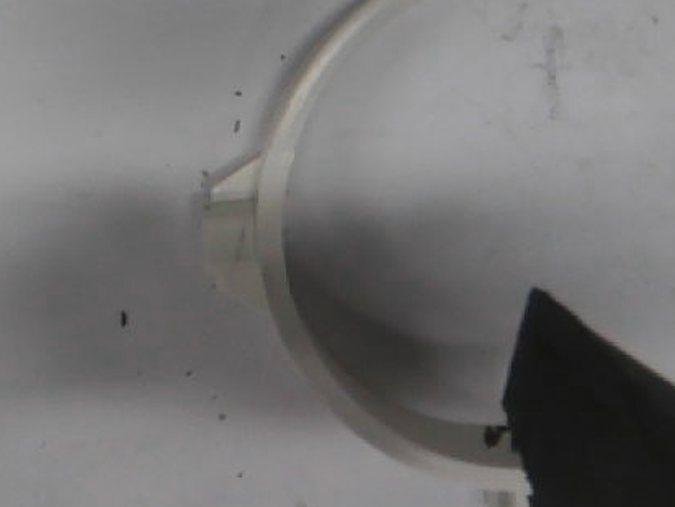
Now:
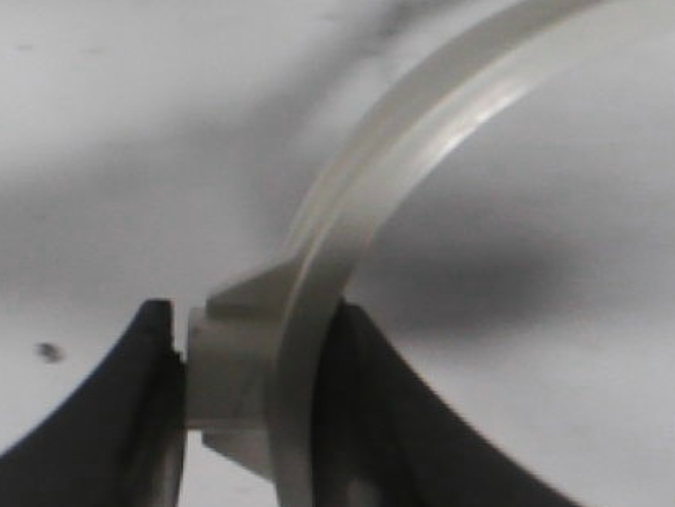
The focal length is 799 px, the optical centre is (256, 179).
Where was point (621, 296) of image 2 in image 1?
out of view
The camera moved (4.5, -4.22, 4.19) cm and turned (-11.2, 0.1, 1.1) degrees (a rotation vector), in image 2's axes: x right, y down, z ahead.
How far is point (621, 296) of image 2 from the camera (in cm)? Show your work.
Same point in image 1: out of view, so can't triangulate
Depth: about 16.0 cm
